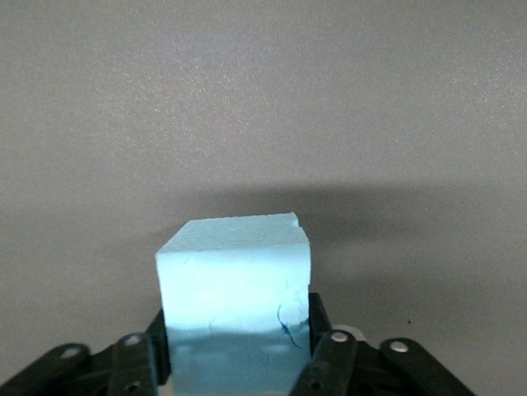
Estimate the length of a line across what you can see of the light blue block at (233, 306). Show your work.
True size ≈ 5.3 cm
Edge pixels: (164, 311), (307, 302)
Size in pixels = sqrt((307 - 164)^2 + (311 - 302)^2) = 143 px
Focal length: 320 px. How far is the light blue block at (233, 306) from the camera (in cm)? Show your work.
Distance = focal length * true size / size in pixels = 320 * 5.3 / 143 = 11.9 cm
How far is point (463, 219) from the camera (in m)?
0.173
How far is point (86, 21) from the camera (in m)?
0.159
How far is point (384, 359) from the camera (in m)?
0.104
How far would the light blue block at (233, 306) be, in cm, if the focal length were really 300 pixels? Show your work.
Distance = focal length * true size / size in pixels = 300 * 5.3 / 143 = 11.1 cm
